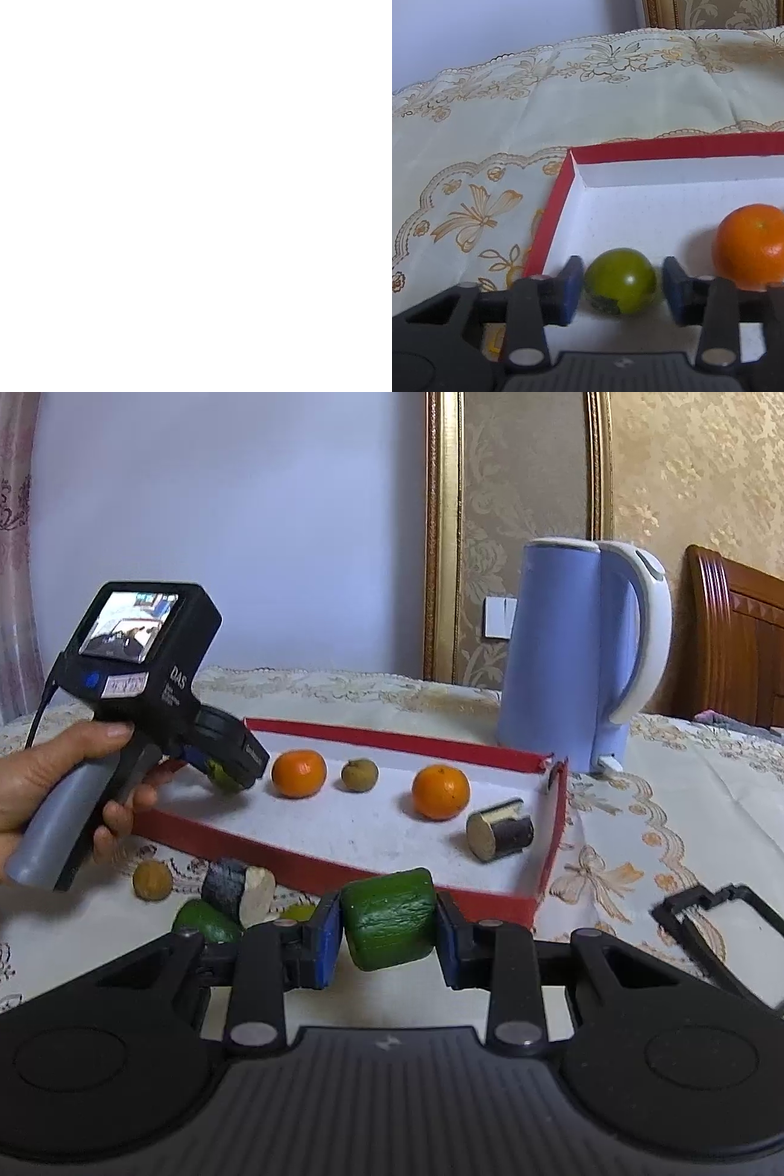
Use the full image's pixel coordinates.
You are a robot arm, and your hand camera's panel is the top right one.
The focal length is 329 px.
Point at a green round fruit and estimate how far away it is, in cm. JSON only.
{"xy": [621, 287], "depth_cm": 13.5}
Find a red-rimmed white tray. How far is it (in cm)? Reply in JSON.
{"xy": [757, 145], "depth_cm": 20.4}
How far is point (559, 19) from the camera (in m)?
0.74
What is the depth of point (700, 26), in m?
0.72
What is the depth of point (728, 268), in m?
0.15
